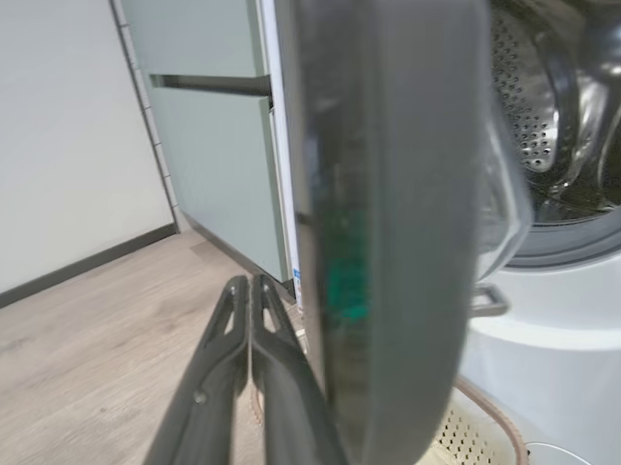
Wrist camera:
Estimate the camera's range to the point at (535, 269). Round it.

36 centimeters

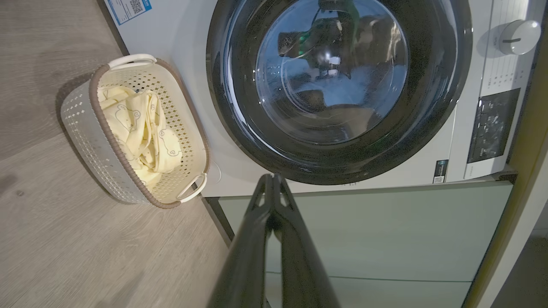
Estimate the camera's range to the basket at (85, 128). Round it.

35 centimeters

